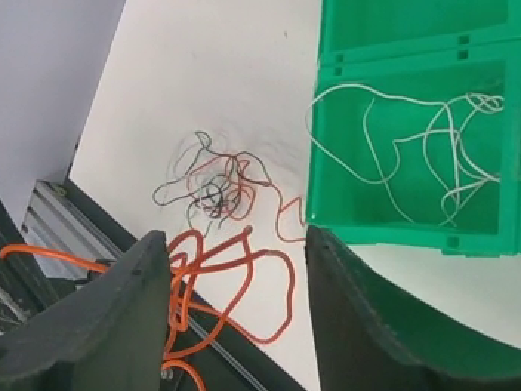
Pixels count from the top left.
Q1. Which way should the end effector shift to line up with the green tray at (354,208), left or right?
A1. right

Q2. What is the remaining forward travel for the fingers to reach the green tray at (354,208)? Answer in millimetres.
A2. 191

